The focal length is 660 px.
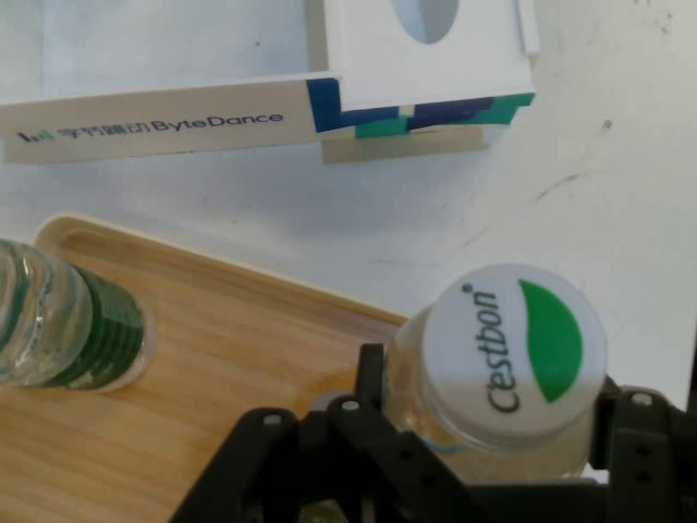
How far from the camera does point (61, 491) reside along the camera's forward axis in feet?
1.220

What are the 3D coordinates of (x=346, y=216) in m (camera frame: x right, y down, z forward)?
(-0.001, -0.027, 0.401)

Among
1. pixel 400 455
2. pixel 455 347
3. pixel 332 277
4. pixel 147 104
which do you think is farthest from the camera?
pixel 332 277

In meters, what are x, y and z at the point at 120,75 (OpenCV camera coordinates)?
(-0.148, -0.120, 0.430)

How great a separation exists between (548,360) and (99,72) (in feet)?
1.263

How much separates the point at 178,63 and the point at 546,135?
238 mm

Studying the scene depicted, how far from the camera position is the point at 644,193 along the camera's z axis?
1.297ft

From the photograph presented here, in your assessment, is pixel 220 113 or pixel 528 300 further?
pixel 220 113

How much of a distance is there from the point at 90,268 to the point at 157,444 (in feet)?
0.369

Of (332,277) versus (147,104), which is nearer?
(147,104)

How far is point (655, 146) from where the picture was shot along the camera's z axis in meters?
0.401

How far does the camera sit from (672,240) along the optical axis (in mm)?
389

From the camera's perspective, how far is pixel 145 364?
374 millimetres

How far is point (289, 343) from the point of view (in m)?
0.383

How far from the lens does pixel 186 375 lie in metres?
0.382

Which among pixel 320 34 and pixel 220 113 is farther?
pixel 320 34

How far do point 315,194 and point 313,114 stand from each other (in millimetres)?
53

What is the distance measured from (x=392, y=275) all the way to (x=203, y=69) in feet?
0.599

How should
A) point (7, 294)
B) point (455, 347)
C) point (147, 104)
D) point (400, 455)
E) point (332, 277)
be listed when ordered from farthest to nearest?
point (332, 277) > point (147, 104) > point (7, 294) > point (455, 347) > point (400, 455)

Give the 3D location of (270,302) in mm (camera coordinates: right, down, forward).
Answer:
(-46, 25, 389)

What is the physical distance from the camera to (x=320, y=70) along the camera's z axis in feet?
1.390

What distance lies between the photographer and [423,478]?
10.2 cm

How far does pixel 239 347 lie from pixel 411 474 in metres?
0.291
